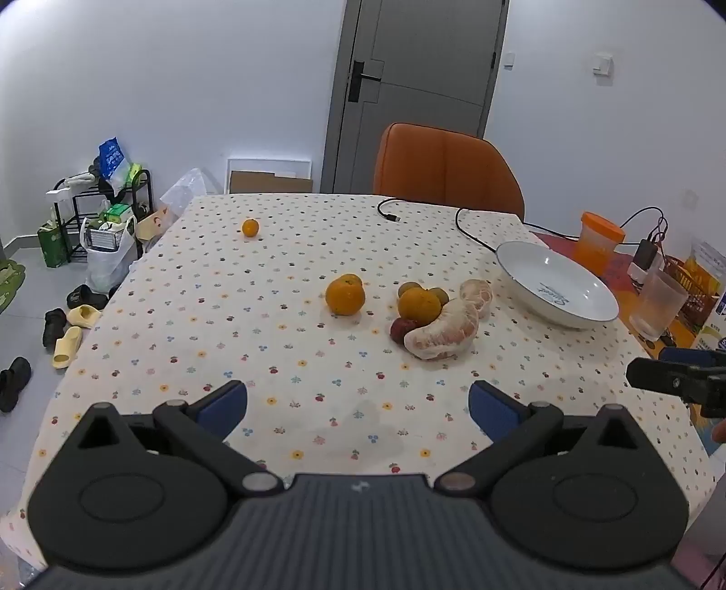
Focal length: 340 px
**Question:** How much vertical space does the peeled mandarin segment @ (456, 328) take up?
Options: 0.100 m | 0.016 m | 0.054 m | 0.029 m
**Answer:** 0.029 m

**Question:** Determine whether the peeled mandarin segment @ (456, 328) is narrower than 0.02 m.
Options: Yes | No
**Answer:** No

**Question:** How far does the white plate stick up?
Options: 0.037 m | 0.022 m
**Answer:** 0.037 m

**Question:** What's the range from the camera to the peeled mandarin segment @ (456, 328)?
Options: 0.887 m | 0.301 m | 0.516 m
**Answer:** 0.301 m

